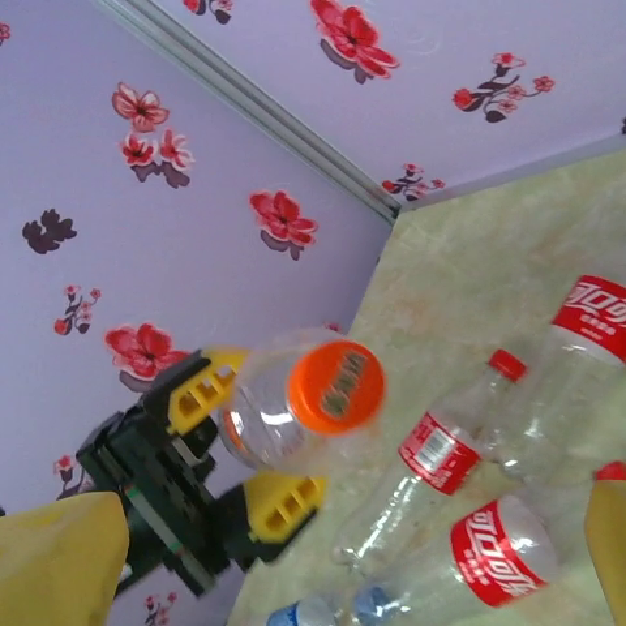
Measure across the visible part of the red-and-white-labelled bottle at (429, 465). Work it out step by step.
True size ≈ 24.2 cm
Endpoints: (349, 565), (516, 357)
Size in the image = √((516 − 349)² + (565 − 357)²) = 267 px
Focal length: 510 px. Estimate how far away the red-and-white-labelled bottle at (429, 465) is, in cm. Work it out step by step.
Depth = focal length × true size ÷ size in the image = 510 × 24.2 ÷ 267 = 46.2 cm
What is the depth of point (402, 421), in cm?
55.8
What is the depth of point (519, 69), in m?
0.52
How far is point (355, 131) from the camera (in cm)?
71.6
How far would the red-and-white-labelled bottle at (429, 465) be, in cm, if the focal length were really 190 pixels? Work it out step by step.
Depth = focal length × true size ÷ size in the image = 190 × 24.2 ÷ 267 = 17.2 cm
